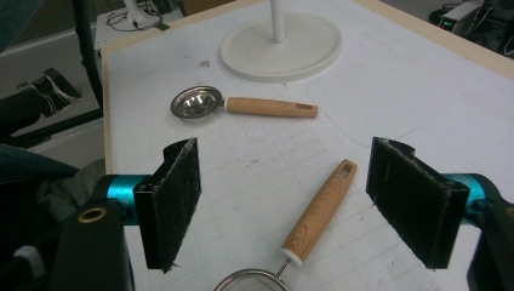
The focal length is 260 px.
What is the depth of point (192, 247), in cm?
25.0
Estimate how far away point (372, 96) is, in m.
0.350
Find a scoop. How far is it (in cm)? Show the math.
Position in the image: (199, 100)
Edge pixels: (172, 102), (293, 102)
Size in the image = 293 - 172 = 121 px
Real size ≈ 17.3 cm
Depth = focal length · real size / size in the image = 260 · 17.3 / 121 = 37.2 cm
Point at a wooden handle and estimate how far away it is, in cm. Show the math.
Position in the image: (307, 230)
Edge pixels: (311, 203), (331, 217)
Size in the image = √((331 - 311)² + (217 - 203)²) = 24 px
Real size ≈ 2.1 cm
Depth = focal length · real size / size in the image = 260 · 2.1 / 24 = 22.8 cm
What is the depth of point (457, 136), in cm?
29.1
